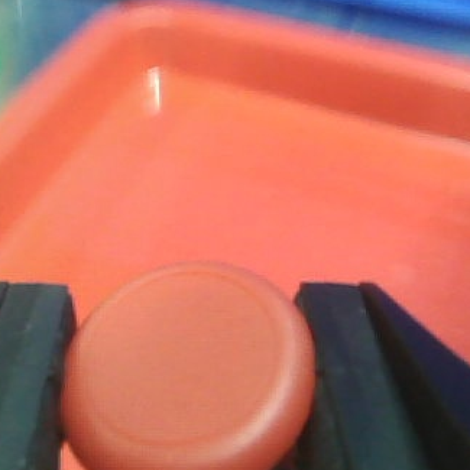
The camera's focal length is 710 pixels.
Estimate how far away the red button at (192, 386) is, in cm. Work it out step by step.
Physical span ≈ 3.1 cm
Edge pixels: (65, 386), (313, 386)
Span in the image = 313 − 65 = 248 px
Distance = focal length × physical span ÷ span in the image = 710 × 3.1 ÷ 248 = 8.9 cm
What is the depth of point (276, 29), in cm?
33.0
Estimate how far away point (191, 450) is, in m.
0.08
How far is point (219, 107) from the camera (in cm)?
33.2
